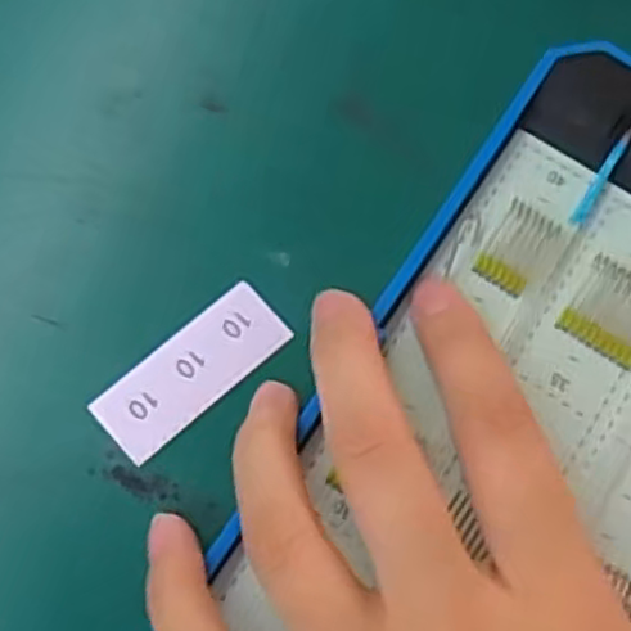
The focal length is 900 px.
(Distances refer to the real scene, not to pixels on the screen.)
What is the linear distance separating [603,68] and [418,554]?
131 millimetres

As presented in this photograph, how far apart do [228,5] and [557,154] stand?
95 millimetres

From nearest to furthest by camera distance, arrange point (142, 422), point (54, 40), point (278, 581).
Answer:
point (278, 581)
point (142, 422)
point (54, 40)

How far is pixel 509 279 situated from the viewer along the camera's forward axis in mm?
210

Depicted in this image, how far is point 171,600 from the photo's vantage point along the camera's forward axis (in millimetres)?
177

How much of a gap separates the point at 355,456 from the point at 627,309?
0.083 meters

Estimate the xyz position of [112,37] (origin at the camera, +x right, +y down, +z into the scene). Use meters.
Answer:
(-0.052, -0.072, 0.231)

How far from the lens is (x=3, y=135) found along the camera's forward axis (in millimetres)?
223

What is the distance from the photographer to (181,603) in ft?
0.576

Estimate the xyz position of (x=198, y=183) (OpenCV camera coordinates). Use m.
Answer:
(-0.029, -0.033, 0.223)

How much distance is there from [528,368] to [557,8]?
0.326ft

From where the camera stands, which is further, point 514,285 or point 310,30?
point 310,30

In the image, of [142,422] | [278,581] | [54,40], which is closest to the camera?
[278,581]

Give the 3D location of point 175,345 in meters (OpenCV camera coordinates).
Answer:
(-0.032, 0.007, 0.210)

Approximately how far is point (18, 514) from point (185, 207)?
0.264 ft

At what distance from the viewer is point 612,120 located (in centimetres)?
21.9

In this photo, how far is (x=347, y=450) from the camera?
167mm

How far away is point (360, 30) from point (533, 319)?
0.293 feet

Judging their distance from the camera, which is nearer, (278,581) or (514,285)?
(278,581)

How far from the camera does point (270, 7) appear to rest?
237 mm

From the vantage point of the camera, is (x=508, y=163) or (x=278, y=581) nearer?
(x=278, y=581)

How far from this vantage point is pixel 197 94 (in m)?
0.229

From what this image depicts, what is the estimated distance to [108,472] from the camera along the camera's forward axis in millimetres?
204
